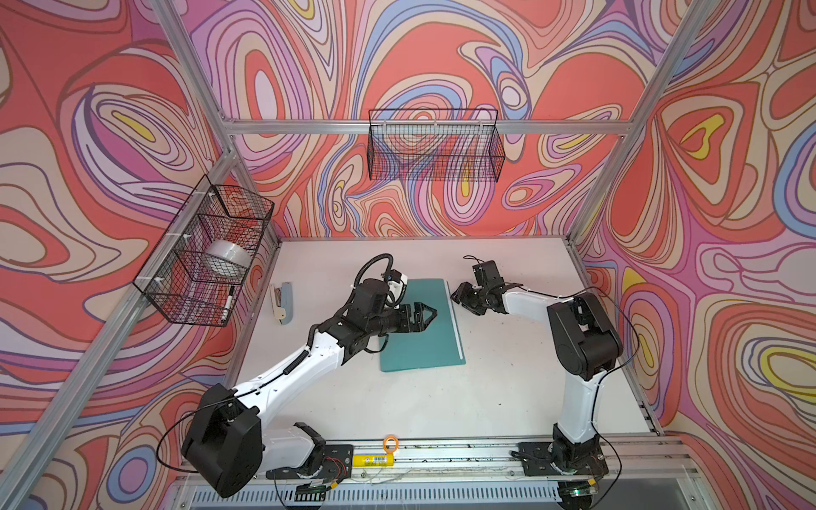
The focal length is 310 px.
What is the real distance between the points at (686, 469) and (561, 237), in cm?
81.1
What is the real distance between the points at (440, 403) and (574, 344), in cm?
43.7
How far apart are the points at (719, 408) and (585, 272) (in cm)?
59.5
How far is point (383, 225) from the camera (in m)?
1.234
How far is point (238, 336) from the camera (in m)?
1.013
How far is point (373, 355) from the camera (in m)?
0.922
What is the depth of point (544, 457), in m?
0.748
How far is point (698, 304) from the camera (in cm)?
72.5
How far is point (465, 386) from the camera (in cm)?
87.2
